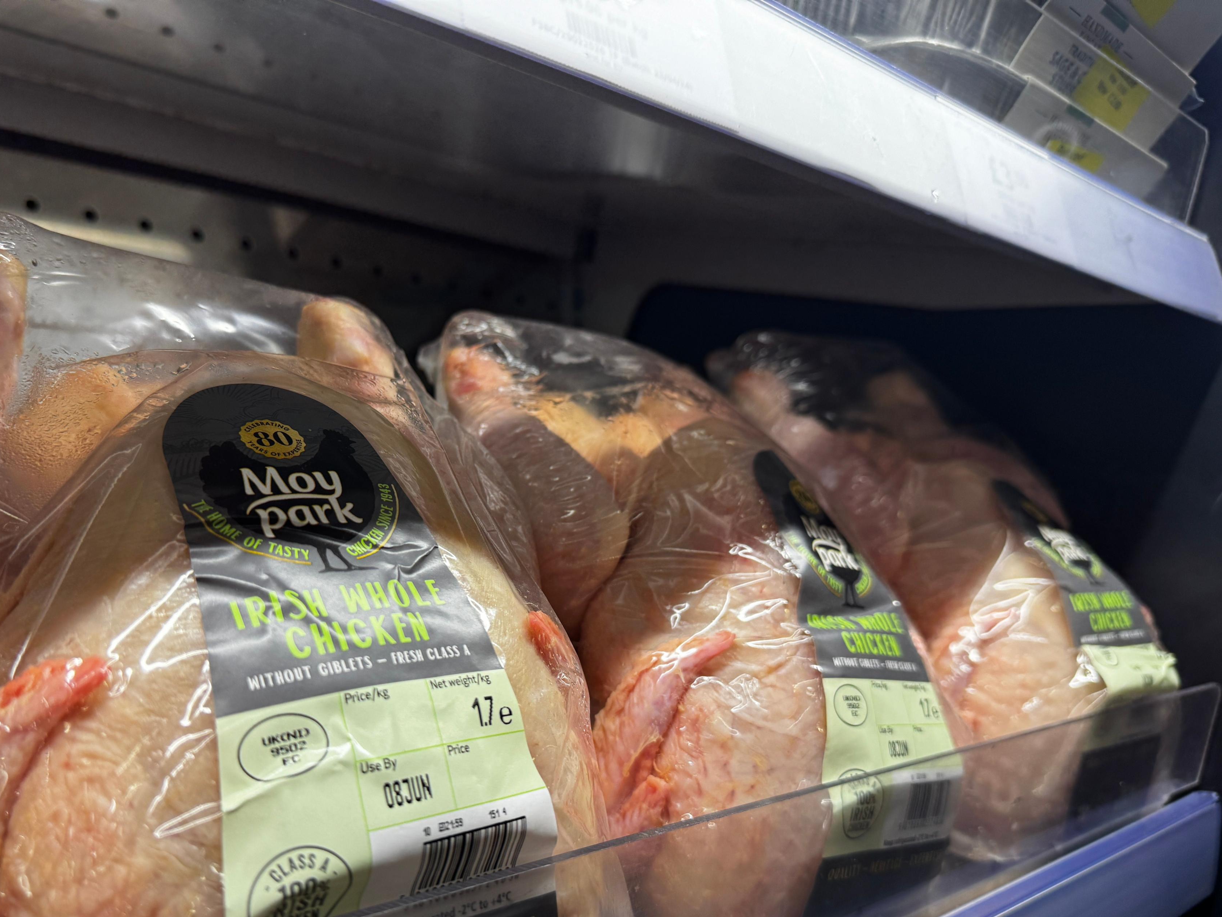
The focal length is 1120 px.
- If I'm looking through this camera, how far away is the clear plastic wrap near column 693, row 624?
- Depth: 41.3 cm.
- The barcode near column 470, row 854 is how far from the camera?
- Roughly 29.2 cm.
- Could you check which is nearer to the camera, the moy park logo near column 298, row 496 or the product label near column 865, row 686?
- the moy park logo
- Which is further into the scene, the spot at column 1085, row 681 or the spot at column 289, row 497?
- Farther: the spot at column 1085, row 681
- How far is the spot at column 575, row 504 from me, looking through this camera?
- Close to 45.5 cm.
- Determine whether the spot at column 1002, row 217 is located at a distance greater than 20 cm from the camera.
- Yes.
- Let me check the distance from the moy park logo near column 298, row 496 to the barcode near column 470, row 854.
- About 11.1 cm.
